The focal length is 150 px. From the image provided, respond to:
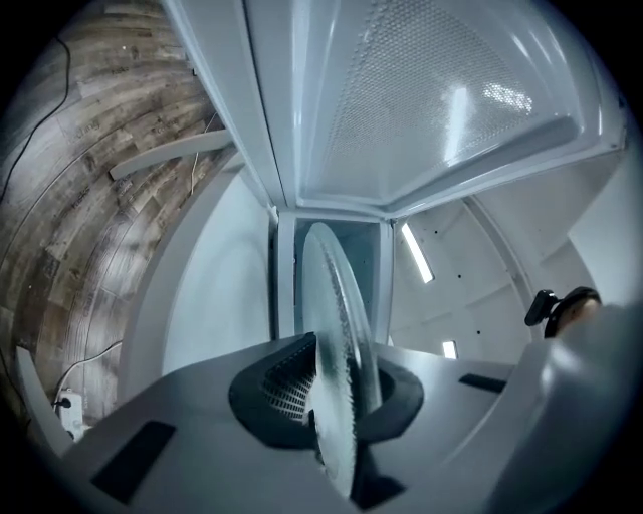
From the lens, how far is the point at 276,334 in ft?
0.89

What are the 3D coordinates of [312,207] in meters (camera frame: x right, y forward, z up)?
(-0.015, 0.235, 0.080)

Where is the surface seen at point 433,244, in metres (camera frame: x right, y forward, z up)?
(2.274, 2.688, 0.259)

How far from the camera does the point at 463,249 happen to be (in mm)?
2035

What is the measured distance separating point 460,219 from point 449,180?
303.2 cm

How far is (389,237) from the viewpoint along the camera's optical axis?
11.69 inches

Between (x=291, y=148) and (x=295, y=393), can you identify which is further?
(x=291, y=148)

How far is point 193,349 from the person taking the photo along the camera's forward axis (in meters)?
0.06

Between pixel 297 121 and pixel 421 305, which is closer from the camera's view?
pixel 297 121

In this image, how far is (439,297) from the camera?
2.50 meters

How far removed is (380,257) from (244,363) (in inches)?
11.24

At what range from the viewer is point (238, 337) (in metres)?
0.14

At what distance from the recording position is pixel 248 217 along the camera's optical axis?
16.6 centimetres

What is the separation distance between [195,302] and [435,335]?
3.73 m

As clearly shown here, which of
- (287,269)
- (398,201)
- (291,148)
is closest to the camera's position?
(291,148)

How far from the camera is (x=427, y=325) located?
2.70 m

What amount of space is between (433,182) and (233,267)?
0.23m
